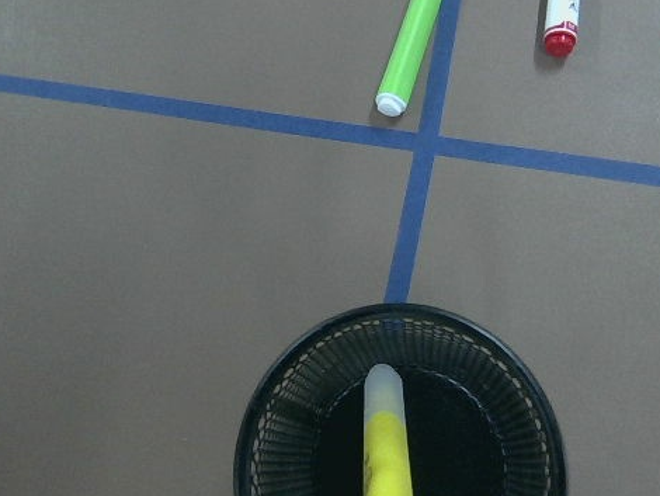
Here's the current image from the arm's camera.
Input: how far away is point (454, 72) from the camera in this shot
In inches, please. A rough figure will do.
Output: It's roughly 13 in from the lens.
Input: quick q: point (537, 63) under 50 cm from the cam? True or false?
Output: True.
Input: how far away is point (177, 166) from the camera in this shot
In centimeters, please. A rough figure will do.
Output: Maybe 33 cm.
